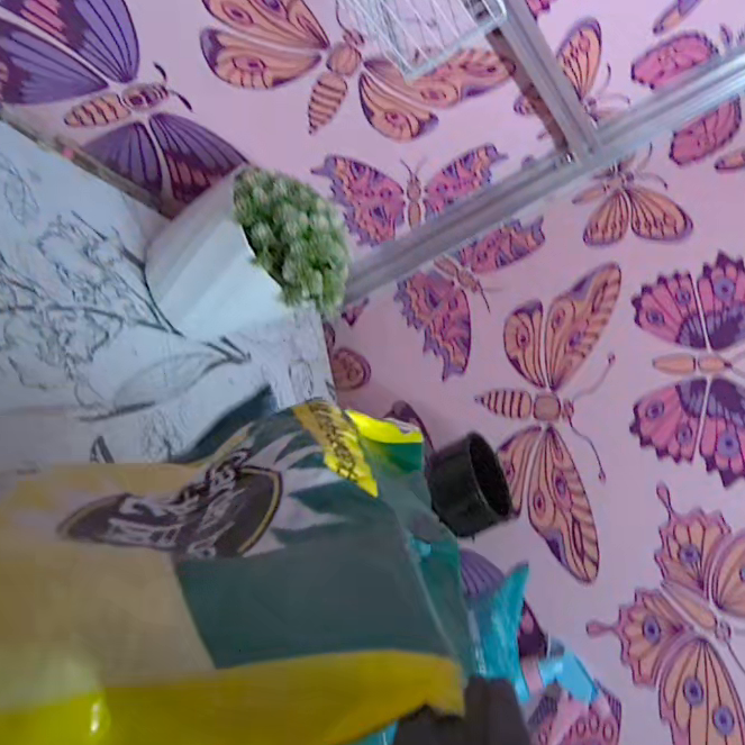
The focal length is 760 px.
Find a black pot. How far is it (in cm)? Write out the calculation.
Pixel: (469, 490)
Opposite edges: (448, 446), (487, 528)
Apparent span = √((487 - 448)² + (528 - 446)²) = 91 px
Real span ≈ 8.4 cm
Depth = focal length · real span / apparent span = 760 · 8.4 / 91 = 70.2 cm
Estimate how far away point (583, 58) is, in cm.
80.0
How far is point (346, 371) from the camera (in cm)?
99.5
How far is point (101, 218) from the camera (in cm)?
66.8
